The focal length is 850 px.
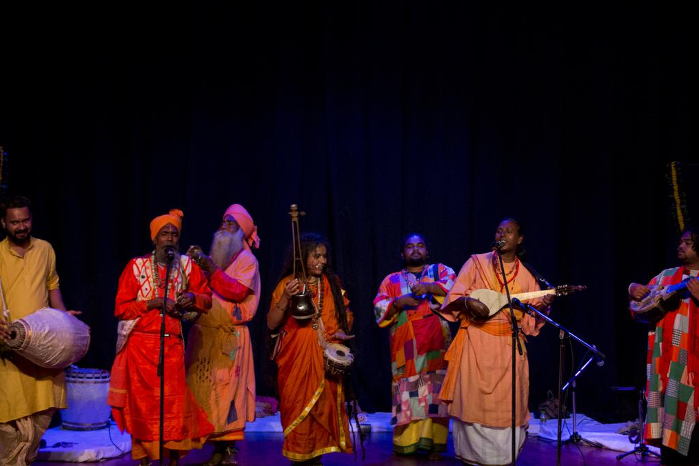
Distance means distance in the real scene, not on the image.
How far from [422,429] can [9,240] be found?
377cm

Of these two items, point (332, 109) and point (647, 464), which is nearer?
point (647, 464)

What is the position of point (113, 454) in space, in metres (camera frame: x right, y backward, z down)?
(-2.04, -7.43, 1.91)

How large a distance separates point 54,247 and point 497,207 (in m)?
4.88

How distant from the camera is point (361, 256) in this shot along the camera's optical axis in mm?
9485

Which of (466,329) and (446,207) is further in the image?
(446,207)

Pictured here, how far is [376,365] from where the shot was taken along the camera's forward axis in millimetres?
9481

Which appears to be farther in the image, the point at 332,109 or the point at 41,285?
the point at 332,109

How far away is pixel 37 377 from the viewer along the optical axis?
21.0ft

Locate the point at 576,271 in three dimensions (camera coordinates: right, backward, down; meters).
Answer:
(2.52, -9.45, 0.43)

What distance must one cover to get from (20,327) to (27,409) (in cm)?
69

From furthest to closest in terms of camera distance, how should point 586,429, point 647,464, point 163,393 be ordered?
point 586,429, point 647,464, point 163,393

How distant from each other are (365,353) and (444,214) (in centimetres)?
178

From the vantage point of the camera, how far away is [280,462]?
7282mm

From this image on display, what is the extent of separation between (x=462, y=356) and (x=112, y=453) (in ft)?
10.4

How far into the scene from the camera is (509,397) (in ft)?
21.0

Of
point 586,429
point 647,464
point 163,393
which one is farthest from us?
point 586,429

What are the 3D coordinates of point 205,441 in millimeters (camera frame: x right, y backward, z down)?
(-1123, -6678, 1622)

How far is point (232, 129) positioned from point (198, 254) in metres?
3.65

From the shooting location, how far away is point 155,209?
940cm

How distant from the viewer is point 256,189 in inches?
377

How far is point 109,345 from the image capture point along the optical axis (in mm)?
9201

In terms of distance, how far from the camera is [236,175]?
9.52 metres
